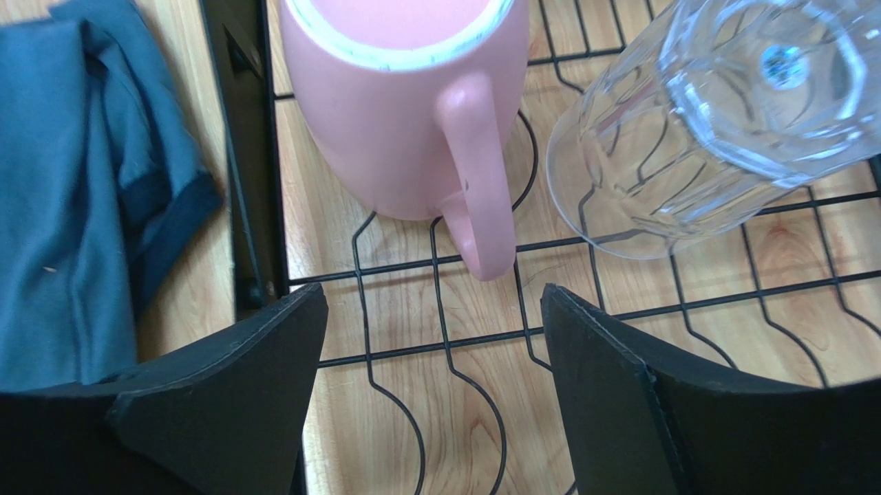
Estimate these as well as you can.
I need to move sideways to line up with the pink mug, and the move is 0.6 cm left.
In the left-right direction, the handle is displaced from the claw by 1.3 cm right.
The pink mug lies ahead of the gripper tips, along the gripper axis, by 1.6 cm.
